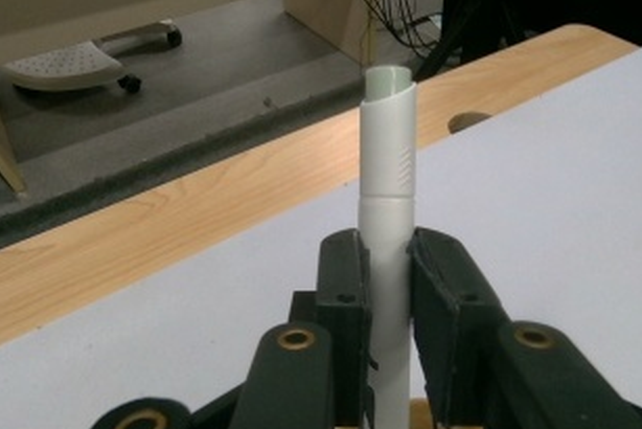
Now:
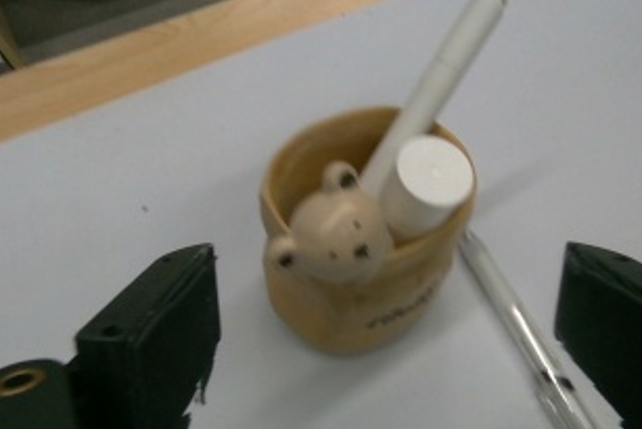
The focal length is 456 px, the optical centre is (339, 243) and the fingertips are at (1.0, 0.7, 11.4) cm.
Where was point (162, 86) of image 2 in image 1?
[143, 283]
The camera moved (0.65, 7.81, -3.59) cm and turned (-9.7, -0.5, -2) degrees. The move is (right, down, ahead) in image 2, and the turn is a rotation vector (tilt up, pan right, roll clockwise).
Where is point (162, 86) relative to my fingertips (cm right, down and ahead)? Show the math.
In image 1: (143, 283)
Lens distortion: small
With the camera's turn undone = (143, 283) rotated by (9.7, 0.5, 2) degrees = (148, 199)
Parallax in y = 199 − 86 = 113 px
Pixels from centre = 199 − 243 = -44 px
Depth = (focal length × move down − pixels from centre × move ahead) ÷ parallax = (456 × 7.81 − (-44) × (-3.59)) ÷ 113 = (3561.36 − 157.96) ÷ 113 = 3403.4 ÷ 113 = 30.1 cm
Right of the camera = (x − centre x) × depth ÷ focal length = (162 − 339) × 30.1 ÷ 456 = -11.7 cm
Down from the camera = (y − centre y) × depth ÷ focal length = (86 − 243) × 30.1 ÷ 456 = -10.4 cm
Offset = (right, down, depth) − fingertips = (-11.7, -10.4, 30.1) − (1.0, 0.7, 11.4) = (-12.7, -11.1, 18.7) cm
Would the fingertips close on that exact spot? no
